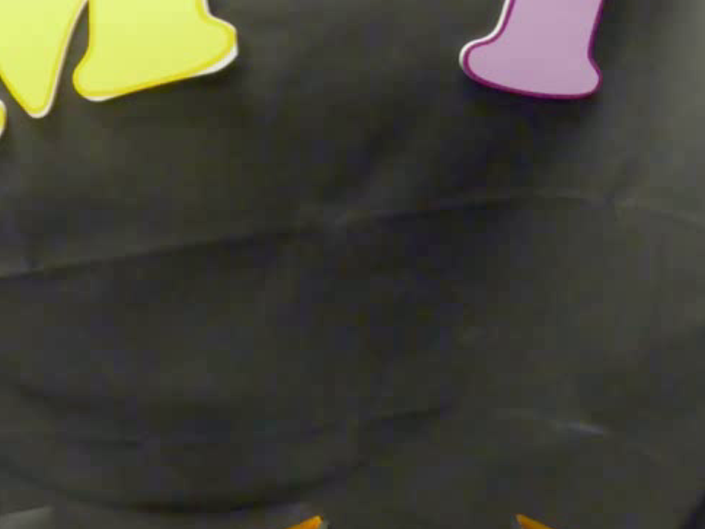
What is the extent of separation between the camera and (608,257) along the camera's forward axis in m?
0.40

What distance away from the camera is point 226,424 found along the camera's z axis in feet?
1.66

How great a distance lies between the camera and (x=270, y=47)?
13.49 inches

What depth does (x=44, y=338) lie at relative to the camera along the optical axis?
473 millimetres

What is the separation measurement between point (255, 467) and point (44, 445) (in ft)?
1.12

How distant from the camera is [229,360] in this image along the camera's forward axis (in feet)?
1.57

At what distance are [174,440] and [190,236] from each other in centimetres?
29.7

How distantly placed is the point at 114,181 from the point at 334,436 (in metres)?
0.40

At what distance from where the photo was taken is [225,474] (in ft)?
1.72

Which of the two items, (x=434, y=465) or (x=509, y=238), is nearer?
(x=509, y=238)

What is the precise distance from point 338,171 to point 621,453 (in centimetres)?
47.2

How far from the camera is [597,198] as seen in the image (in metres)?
0.39

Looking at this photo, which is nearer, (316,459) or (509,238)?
(509,238)

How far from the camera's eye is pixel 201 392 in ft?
1.62

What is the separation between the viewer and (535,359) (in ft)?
1.48

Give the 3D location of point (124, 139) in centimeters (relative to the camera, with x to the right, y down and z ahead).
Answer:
(-21.1, -13.9, 37.9)

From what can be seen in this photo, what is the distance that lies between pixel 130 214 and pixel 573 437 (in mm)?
546

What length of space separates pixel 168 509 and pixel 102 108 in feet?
1.87

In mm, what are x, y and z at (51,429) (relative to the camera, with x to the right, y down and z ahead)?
(-441, 232, 522)

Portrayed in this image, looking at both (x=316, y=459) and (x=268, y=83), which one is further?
(x=316, y=459)

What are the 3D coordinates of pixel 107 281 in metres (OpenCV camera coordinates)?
(-0.258, 0.009, 0.442)
